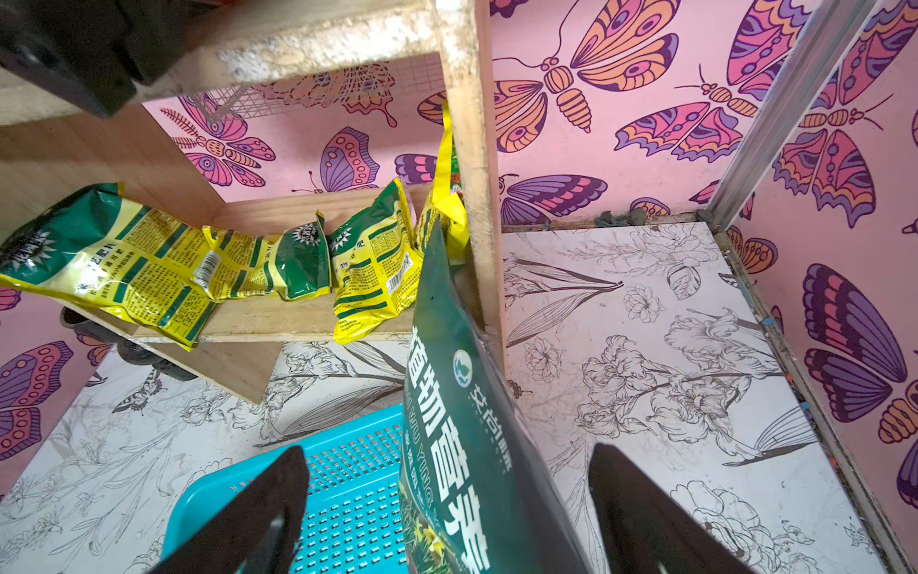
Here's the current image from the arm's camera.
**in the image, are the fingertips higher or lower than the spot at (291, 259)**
lower

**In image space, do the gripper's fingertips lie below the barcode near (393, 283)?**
yes

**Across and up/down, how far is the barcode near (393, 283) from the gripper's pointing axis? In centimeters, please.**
5.2 to the left, 3.9 down

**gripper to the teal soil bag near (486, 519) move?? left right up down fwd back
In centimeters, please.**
1.5 to the right, 7.1 down, 2.5 forward

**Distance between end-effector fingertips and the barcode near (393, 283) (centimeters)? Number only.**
19.7

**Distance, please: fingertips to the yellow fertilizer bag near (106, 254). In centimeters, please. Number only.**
36.1

